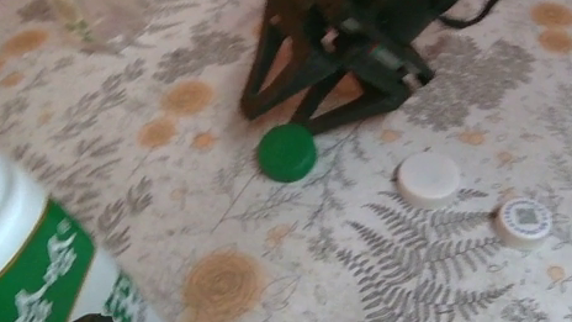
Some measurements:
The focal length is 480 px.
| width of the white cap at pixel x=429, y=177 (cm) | 4 |
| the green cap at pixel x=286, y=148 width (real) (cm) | 4 |
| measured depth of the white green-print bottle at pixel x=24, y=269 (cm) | 12 |
